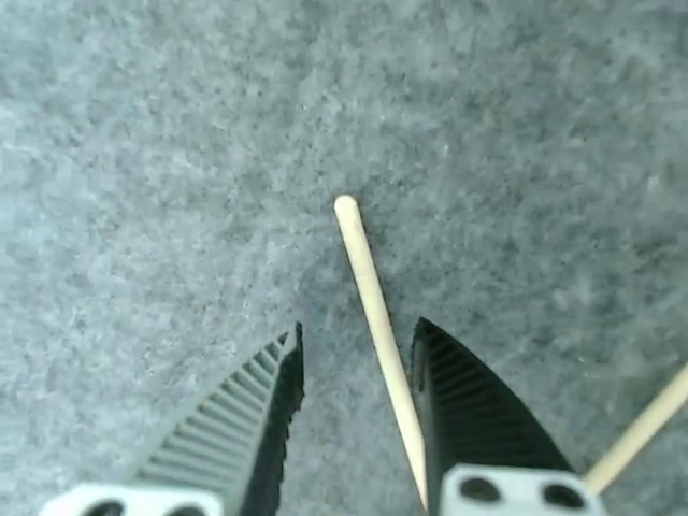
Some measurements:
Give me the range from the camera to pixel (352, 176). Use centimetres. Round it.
I'd estimate 12 centimetres.

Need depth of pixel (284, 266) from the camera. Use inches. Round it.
The camera is 5 inches from pixel (284, 266).

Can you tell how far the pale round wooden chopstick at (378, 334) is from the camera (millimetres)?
130 millimetres or so.

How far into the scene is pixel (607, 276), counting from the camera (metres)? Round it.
It's about 0.13 metres away.

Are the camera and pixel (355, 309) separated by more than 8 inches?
no

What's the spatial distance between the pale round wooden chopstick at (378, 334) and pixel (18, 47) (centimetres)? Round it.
Close to 11 centimetres.

